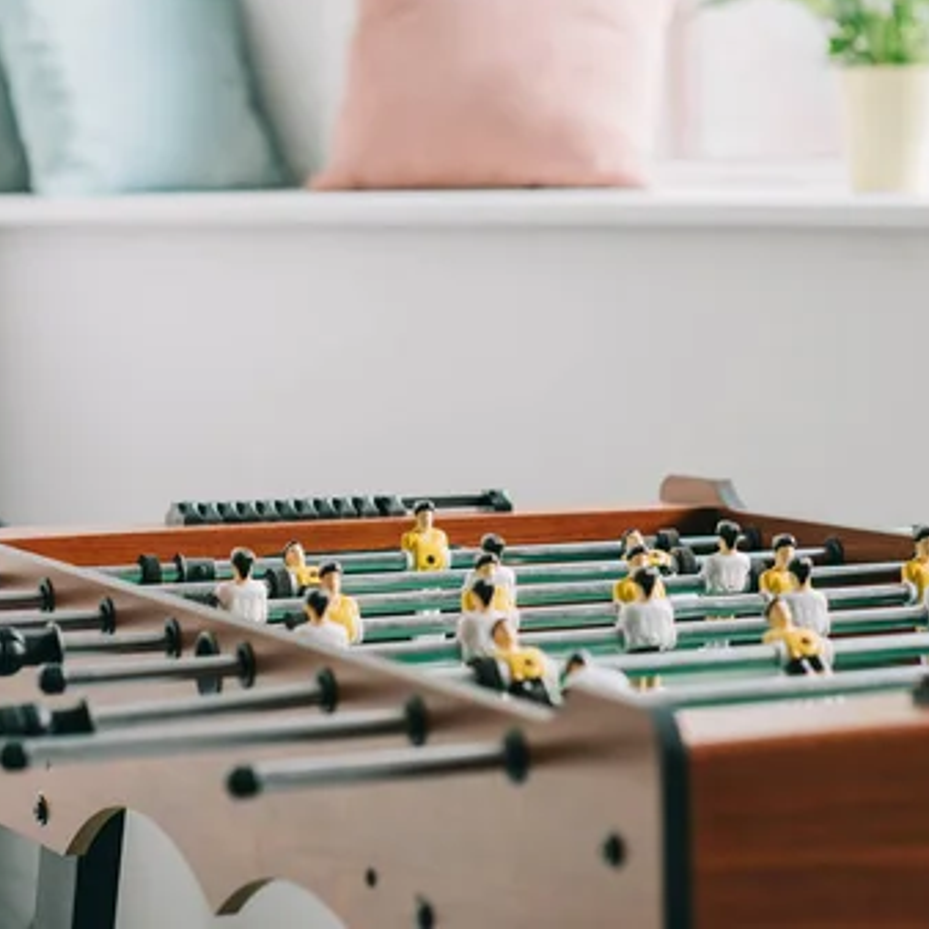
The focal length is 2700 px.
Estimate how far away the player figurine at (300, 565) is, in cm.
193.8
